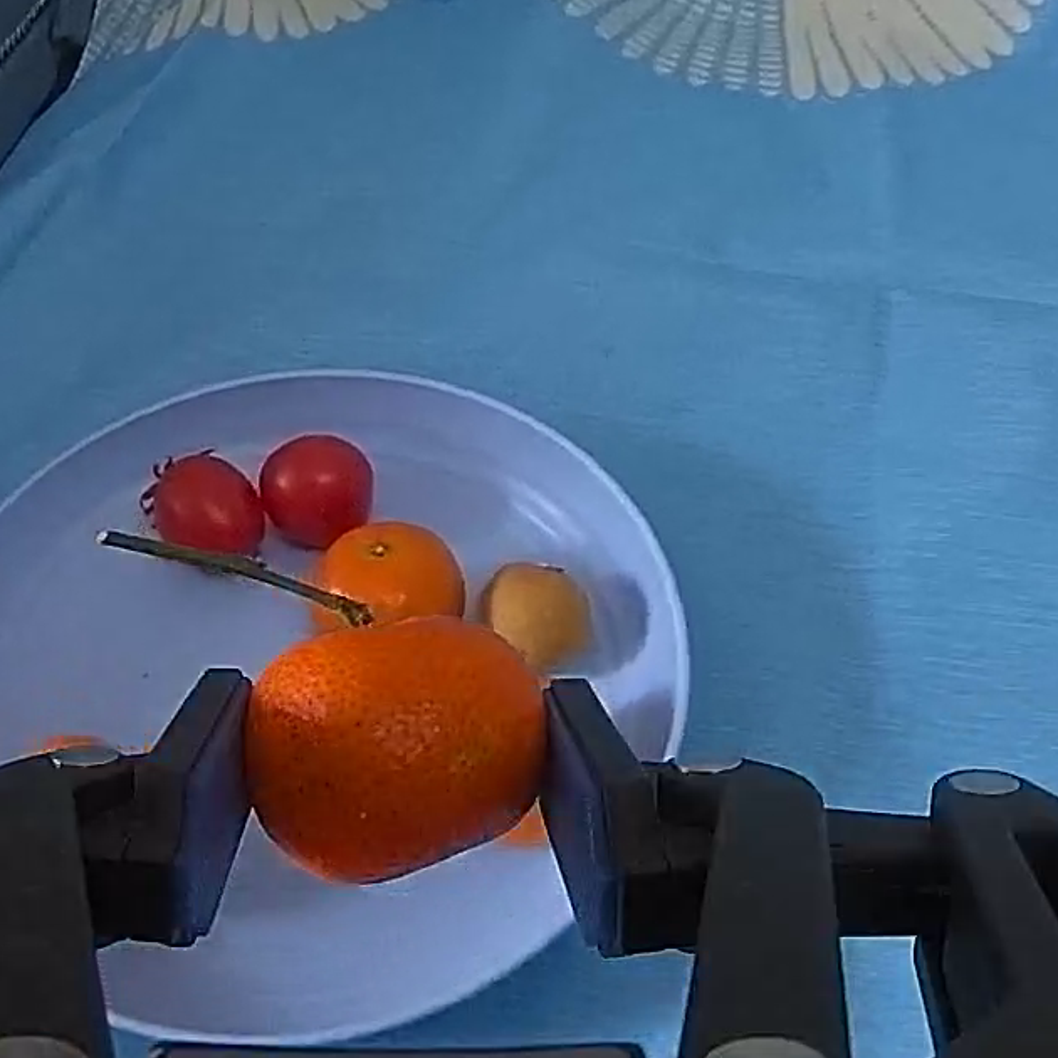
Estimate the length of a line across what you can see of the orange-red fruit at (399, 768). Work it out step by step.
Real span ~ 2.6 cm
Edge pixels: (376, 625), (415, 869)
Apparent span = sqrt((415 - 376)**2 + (869 - 625)**2) = 247 px
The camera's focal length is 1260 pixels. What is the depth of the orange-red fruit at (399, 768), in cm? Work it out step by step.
Distance = focal length * real span / apparent span = 1260 * 2.6 / 247 = 13.3 cm
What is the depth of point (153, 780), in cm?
10.2
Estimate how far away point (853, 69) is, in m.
0.477
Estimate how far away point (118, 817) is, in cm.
9.6
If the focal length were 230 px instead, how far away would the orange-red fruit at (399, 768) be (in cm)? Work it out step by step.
Distance = focal length * real span / apparent span = 230 * 2.6 / 247 = 2.4 cm
